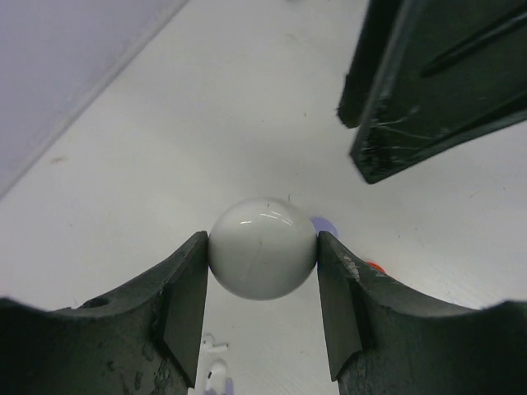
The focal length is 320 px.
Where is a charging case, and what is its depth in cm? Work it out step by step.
Position in the image: (263, 248)
Edges: (208, 249), (316, 249)
Size in pixels = 316 - 208 = 108 px
True size: about 4.6 cm
Distance = focal length * true size / size in pixels = 320 * 4.6 / 108 = 13.6 cm
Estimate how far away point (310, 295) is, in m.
0.358
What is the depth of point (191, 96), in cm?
50.3
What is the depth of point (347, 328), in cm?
9.6
